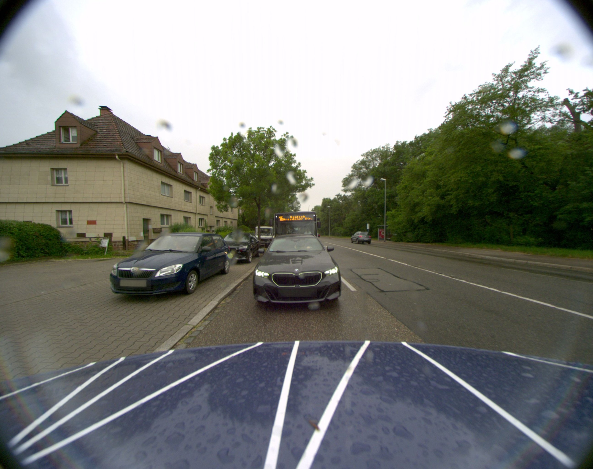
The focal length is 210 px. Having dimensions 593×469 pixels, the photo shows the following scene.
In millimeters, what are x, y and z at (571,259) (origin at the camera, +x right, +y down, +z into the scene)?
(14566, 1185, 11083)

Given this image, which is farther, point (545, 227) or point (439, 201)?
point (439, 201)

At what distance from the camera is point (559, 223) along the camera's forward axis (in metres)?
14.1

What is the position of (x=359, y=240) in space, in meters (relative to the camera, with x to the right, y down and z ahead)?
(8.22, 0.45, 27.88)

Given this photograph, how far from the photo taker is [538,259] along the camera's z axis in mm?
12111

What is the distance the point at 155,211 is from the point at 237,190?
7.75m

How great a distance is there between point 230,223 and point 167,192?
18.4 m

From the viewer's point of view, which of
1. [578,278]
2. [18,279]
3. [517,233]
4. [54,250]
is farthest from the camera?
[517,233]

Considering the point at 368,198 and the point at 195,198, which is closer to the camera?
the point at 195,198

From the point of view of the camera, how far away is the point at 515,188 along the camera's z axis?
14605mm

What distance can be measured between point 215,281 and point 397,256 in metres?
11.7

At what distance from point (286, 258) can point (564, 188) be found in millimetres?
19058

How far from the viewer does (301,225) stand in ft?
39.8

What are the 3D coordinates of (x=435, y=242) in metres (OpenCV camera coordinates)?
(17.84, 0.75, 26.92)

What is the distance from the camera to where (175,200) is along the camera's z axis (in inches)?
747

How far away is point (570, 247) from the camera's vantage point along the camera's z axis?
540 inches

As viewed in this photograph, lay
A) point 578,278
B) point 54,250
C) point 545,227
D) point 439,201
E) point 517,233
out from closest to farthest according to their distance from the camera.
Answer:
point 578,278
point 54,250
point 545,227
point 439,201
point 517,233

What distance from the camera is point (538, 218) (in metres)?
14.0

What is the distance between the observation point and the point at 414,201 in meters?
23.9

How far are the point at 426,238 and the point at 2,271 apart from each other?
35069 mm

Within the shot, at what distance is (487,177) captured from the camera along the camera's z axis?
51.6ft

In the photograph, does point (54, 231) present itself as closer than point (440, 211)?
Yes

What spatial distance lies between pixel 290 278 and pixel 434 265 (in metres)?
9.34
